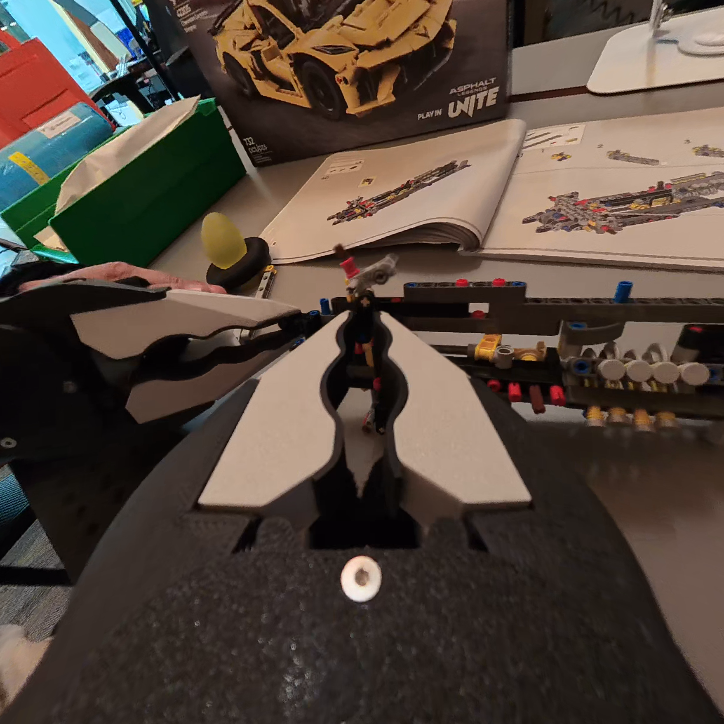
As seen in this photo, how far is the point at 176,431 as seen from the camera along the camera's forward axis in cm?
25.2

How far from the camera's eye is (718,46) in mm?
302

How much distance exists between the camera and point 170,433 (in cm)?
24.9

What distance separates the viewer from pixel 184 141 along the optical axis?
444 millimetres

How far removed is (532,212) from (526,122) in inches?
6.70

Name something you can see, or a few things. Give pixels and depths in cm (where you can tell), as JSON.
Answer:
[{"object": "grey table", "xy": [614, 511]}, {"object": "open instruction booklet", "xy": [443, 194], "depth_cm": 28.9}, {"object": "black tyre", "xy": [257, 258], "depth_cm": 33.7}, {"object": "green bin", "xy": [143, 194], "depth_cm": 42.5}]

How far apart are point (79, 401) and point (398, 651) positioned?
18.9cm

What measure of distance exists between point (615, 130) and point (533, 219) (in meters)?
0.136

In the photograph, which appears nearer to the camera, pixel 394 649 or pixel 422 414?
pixel 394 649

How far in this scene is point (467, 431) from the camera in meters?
0.079

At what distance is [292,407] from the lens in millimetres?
86

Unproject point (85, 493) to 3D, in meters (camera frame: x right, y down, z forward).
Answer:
(-0.188, 0.089, 0.235)

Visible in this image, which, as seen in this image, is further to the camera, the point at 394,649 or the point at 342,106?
the point at 342,106

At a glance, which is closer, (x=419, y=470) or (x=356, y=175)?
(x=419, y=470)

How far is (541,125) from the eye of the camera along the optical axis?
0.341m

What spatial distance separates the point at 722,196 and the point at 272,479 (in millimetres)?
333

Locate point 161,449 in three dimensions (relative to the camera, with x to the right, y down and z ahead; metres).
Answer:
(-0.140, 0.061, 0.238)

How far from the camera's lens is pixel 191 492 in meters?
0.067
